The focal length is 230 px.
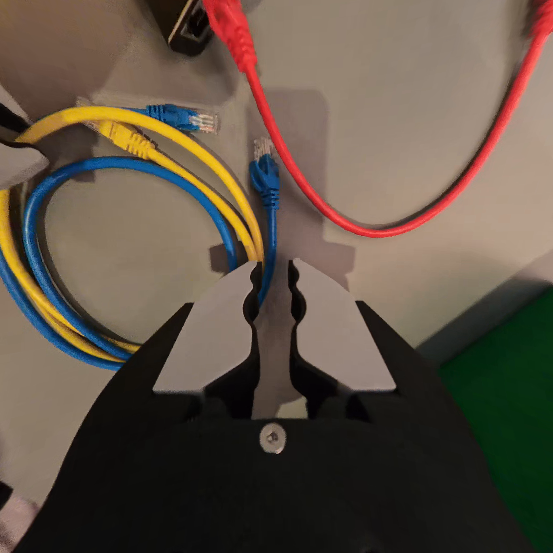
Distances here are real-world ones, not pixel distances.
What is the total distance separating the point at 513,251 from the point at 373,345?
15.1 centimetres

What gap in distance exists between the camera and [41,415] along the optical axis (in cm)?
20.0

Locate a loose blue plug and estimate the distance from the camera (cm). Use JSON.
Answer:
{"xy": [266, 176], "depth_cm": 13.2}

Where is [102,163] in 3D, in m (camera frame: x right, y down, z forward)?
(-0.104, -0.067, 0.138)

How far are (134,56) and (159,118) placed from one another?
0.121ft

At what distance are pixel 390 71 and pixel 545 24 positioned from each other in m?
0.07

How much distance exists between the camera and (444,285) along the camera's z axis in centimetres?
16.0

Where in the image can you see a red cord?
(304,184)

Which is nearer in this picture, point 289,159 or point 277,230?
point 289,159

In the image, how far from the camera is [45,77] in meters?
0.13

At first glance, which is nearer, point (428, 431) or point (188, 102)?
point (428, 431)

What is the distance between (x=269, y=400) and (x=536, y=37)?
27.2cm

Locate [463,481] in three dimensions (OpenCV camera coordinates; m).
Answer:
(0.038, 0.042, 0.047)

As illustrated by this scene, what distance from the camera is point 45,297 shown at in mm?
160

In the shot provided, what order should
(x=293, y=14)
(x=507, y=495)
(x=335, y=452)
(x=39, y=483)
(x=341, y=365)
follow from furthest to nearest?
(x=39, y=483) → (x=293, y=14) → (x=507, y=495) → (x=341, y=365) → (x=335, y=452)

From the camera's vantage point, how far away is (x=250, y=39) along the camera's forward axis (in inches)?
4.14

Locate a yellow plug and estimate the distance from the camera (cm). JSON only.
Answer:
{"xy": [128, 139], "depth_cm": 13.1}

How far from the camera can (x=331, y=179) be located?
14.5 cm

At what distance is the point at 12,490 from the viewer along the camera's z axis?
235 mm

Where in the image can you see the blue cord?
(270, 233)

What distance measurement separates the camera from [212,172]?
146 millimetres
